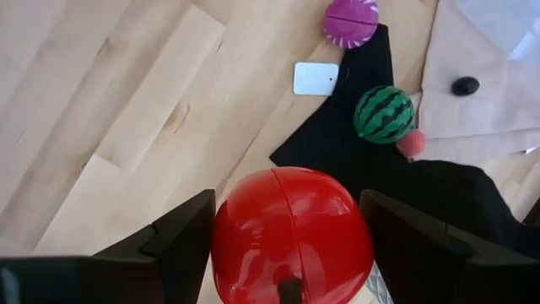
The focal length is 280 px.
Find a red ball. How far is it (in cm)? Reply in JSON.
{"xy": [291, 235], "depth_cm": 8.1}
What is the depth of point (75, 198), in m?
0.30
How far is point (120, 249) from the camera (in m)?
0.06
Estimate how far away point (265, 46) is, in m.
0.30
